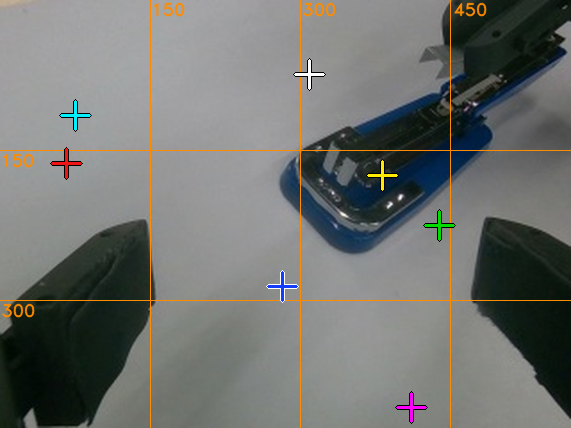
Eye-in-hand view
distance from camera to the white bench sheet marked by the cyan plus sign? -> The camera sees the white bench sheet marked by the cyan plus sign at a depth of 19.8 cm.
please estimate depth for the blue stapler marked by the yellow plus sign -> Measured from the camera, the blue stapler marked by the yellow plus sign is 17.6 cm away.
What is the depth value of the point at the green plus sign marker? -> The camera is separated from the point at the green plus sign marker by 20.0 cm.
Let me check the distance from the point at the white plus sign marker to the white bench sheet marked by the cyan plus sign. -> As the crow flies, the point at the white plus sign marker to the white bench sheet marked by the cyan plus sign is 14.3 cm.
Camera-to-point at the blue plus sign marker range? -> The image puts the point at the blue plus sign marker at a depth of 16.5 cm.
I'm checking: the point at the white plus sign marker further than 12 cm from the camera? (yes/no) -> yes
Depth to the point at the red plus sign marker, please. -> From the viewpoint of this photo, the point at the red plus sign marker is 17.9 cm away.
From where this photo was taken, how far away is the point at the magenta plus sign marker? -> Judging by eye, the point at the magenta plus sign marker is 14.6 cm from the camera.
